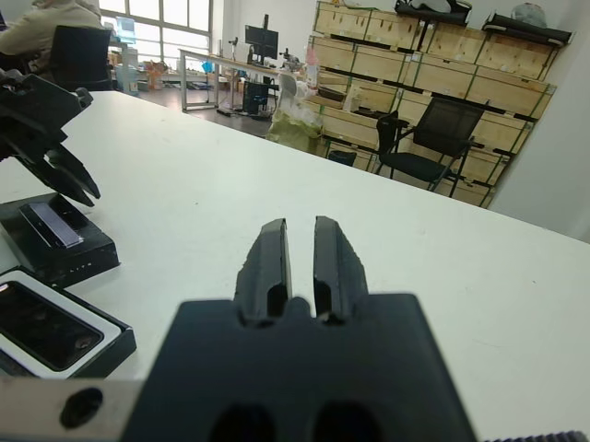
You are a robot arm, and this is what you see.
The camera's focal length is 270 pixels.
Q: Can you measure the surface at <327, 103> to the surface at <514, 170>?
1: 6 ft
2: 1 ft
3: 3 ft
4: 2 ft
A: 1: 6 ft
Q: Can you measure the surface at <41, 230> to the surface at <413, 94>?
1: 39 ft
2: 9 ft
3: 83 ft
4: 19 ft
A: 2: 9 ft
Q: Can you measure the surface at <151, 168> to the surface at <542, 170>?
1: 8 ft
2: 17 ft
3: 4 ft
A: 1: 8 ft
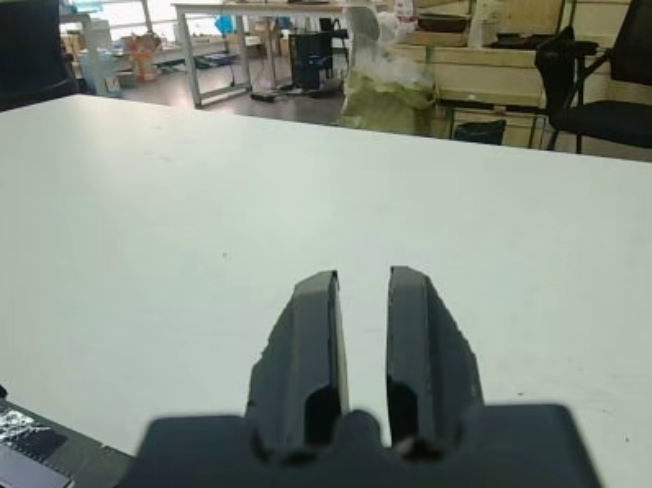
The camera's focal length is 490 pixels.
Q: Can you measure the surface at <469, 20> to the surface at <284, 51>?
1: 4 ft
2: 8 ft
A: 2: 8 ft
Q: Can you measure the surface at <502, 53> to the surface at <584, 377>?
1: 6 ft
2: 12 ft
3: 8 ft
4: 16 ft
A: 3: 8 ft
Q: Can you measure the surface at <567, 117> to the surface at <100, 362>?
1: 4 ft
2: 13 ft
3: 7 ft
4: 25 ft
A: 3: 7 ft
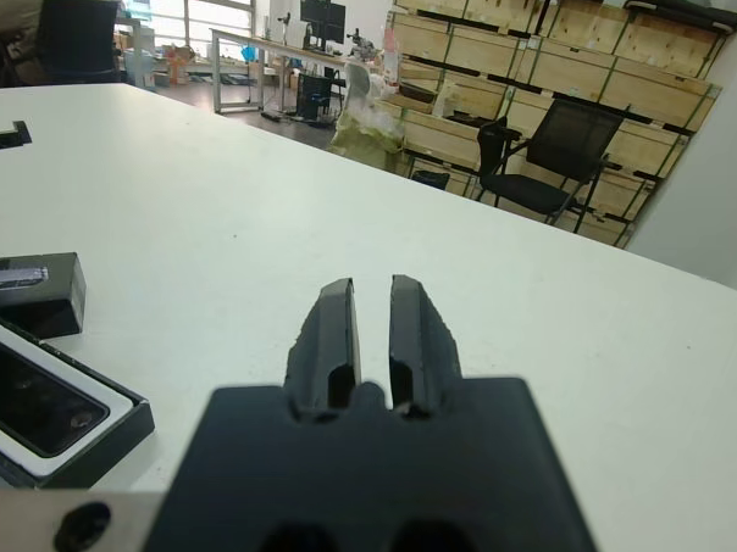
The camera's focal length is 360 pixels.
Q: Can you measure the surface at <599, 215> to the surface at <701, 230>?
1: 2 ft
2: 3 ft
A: 1: 2 ft
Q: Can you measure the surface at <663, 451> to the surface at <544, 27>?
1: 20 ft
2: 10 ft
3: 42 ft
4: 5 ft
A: 2: 10 ft
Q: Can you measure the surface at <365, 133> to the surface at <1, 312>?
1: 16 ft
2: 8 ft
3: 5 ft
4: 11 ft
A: 2: 8 ft
